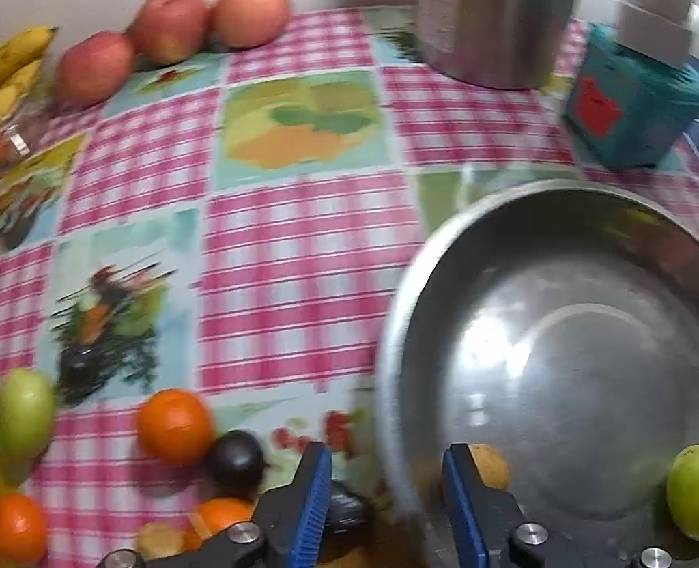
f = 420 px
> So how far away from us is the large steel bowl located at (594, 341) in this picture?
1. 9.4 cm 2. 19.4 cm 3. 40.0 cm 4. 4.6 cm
2. 19.4 cm
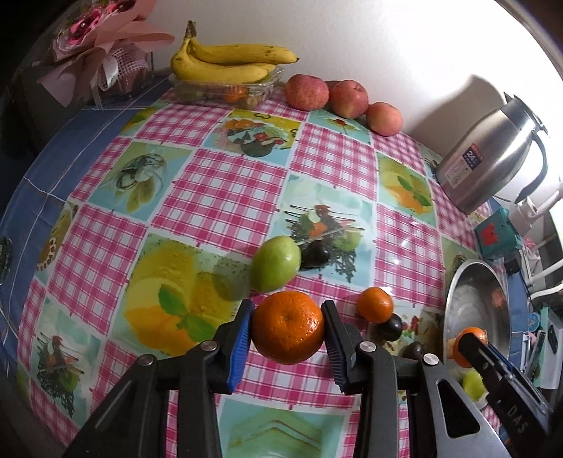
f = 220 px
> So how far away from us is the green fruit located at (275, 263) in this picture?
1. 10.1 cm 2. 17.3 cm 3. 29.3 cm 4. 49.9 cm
2. 17.3 cm
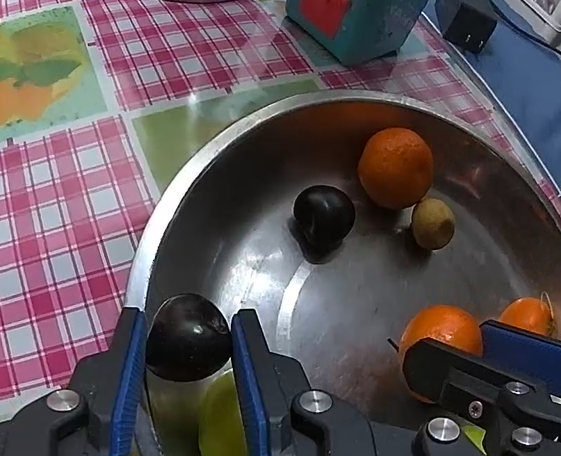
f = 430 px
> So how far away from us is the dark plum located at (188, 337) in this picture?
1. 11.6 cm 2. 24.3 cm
1. 11.6 cm
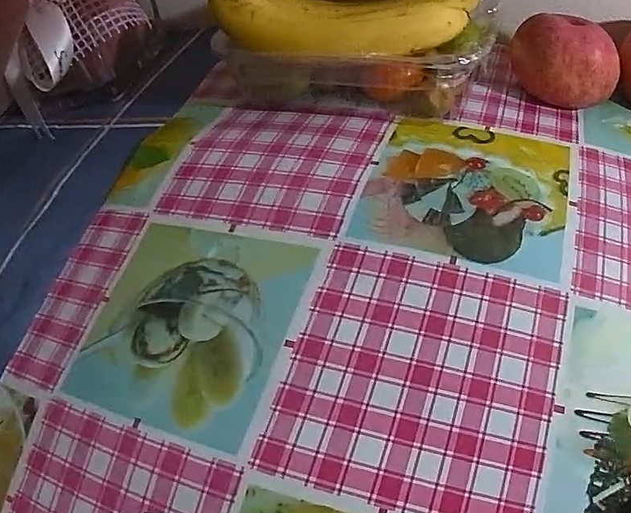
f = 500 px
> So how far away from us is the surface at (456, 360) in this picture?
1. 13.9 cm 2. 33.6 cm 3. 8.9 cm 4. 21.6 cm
4. 21.6 cm
